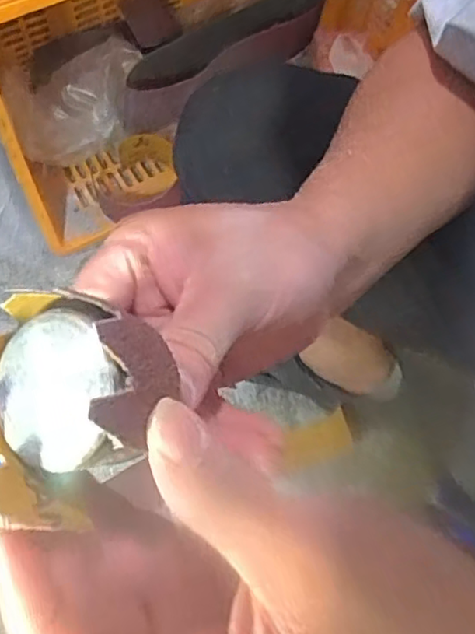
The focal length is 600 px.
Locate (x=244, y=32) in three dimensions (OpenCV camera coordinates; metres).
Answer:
(0.014, -0.479, 0.950)

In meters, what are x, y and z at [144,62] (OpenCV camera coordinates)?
(-0.142, -0.398, 0.870)

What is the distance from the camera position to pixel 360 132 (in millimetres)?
325

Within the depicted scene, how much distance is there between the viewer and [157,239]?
0.23m

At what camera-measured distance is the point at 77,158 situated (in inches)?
35.33

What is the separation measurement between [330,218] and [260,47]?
77.6cm

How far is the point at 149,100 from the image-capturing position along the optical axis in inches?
32.71

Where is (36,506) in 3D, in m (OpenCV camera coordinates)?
(-0.054, 0.047, 0.166)

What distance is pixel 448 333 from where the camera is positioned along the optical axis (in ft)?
2.01

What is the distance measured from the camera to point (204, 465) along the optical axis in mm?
170

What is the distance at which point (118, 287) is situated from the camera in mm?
217

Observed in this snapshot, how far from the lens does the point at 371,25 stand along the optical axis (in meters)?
1.01

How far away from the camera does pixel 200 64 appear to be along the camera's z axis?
3.090ft
